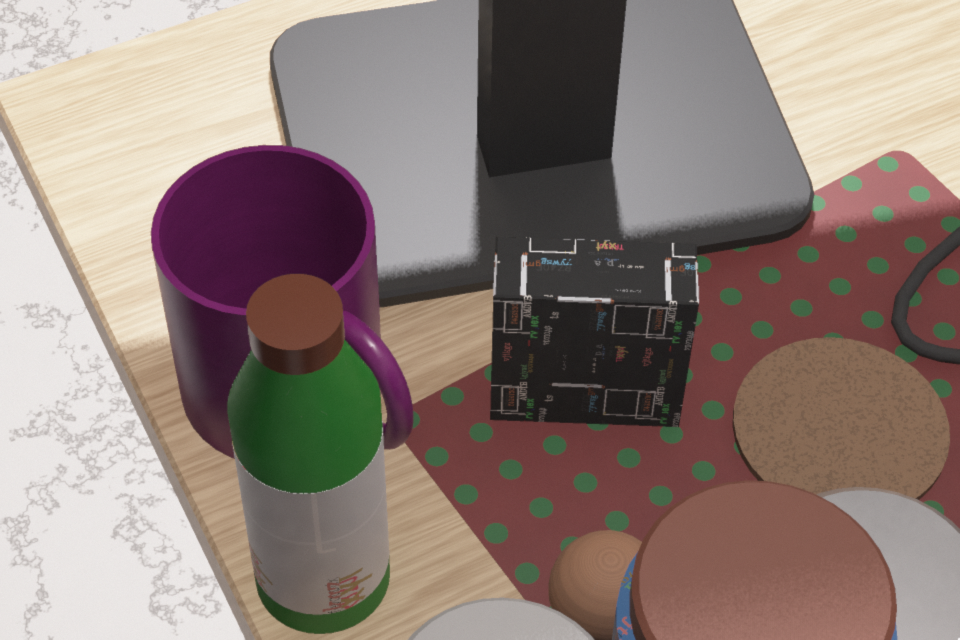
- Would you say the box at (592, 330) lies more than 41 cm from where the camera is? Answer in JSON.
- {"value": true}
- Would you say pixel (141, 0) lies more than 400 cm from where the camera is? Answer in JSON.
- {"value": false}
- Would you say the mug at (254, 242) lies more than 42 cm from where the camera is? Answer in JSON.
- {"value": true}
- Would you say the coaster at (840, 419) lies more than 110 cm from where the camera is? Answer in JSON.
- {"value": false}
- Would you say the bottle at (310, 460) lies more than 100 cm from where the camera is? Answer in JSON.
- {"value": false}
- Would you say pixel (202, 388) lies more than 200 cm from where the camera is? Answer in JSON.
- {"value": false}
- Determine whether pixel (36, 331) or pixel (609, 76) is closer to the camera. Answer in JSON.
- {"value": "pixel (609, 76)"}
